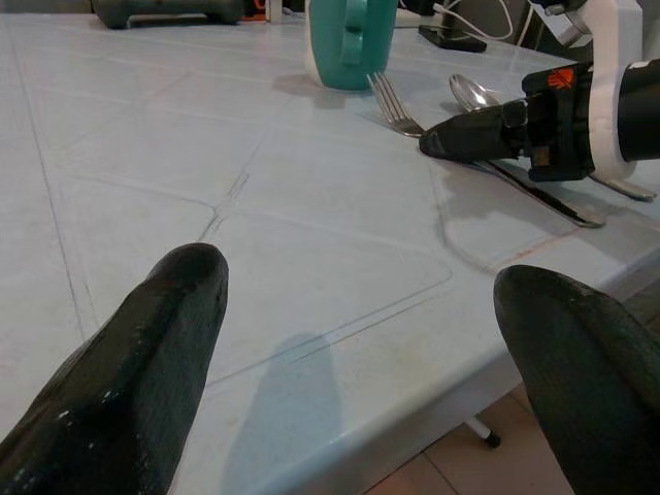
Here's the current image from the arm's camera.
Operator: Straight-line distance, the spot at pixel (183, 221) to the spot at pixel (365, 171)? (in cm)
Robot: 11.1 centimeters
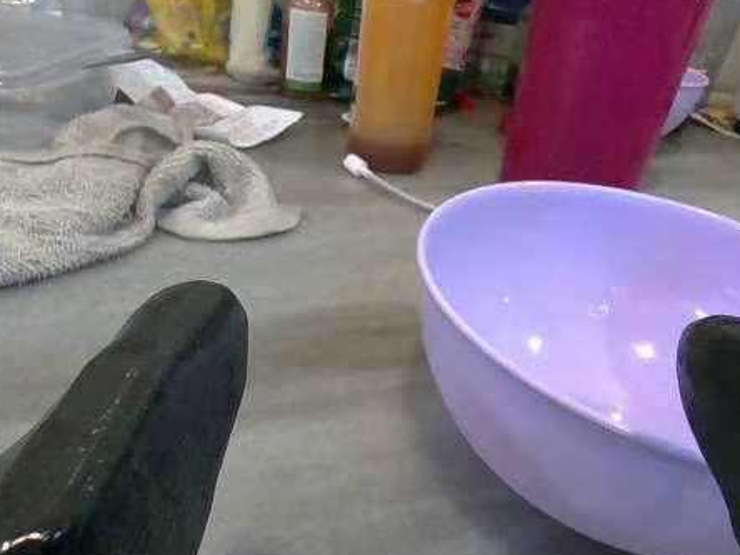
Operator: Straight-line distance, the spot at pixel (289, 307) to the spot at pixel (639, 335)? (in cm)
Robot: 13.1 centimeters
